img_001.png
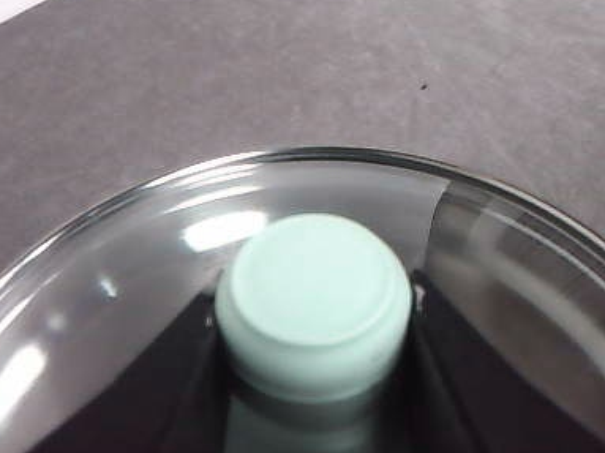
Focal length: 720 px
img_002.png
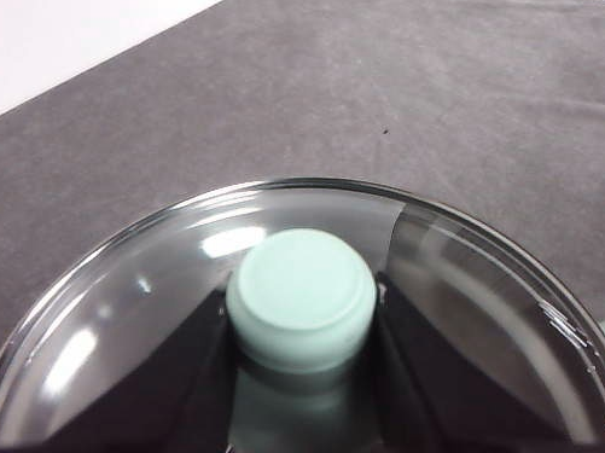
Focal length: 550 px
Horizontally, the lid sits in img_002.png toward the right.
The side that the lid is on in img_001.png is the right.
